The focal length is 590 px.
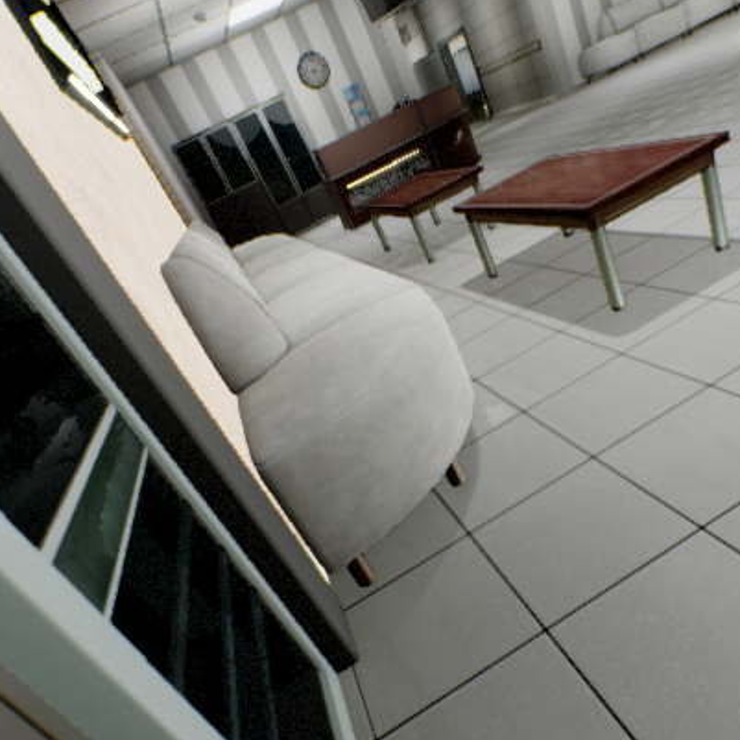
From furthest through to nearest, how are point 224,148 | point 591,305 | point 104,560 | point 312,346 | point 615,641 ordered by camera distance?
point 224,148 → point 591,305 → point 312,346 → point 615,641 → point 104,560

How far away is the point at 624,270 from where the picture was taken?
3.23 m

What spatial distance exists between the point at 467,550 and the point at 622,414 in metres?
0.78

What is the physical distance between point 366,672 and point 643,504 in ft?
3.04

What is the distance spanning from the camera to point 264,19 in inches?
429

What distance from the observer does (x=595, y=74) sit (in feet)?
41.4

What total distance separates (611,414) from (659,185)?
1.25m

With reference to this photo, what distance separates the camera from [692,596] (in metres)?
1.29

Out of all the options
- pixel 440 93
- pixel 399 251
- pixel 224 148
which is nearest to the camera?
pixel 399 251

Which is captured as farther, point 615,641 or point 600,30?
point 600,30

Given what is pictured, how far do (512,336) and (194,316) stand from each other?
1.68 metres

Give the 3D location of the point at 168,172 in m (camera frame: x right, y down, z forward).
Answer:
(-2.40, -2.35, 7.81)

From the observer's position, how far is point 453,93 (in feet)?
30.8

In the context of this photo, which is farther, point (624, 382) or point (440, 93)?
point (440, 93)

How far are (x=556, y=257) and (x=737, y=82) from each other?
4.28 metres

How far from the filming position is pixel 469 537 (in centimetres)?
186

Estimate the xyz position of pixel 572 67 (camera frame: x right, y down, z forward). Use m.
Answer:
(4.35, -6.30, 12.85)

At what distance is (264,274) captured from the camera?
4.49 meters

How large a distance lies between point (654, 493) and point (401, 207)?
12.9ft

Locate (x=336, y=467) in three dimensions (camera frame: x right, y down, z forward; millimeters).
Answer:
(-90, 291, 1710)

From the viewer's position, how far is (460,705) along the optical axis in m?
1.33

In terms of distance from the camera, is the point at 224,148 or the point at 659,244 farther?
the point at 224,148

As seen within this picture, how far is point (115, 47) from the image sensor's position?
854 cm
